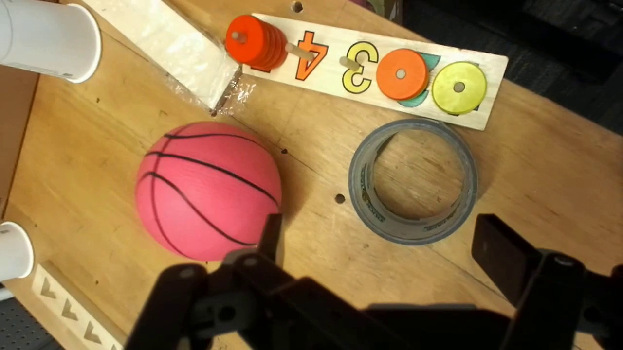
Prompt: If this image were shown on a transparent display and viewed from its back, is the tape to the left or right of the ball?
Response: Left.

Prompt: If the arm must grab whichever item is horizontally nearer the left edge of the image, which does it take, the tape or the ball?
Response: The ball.

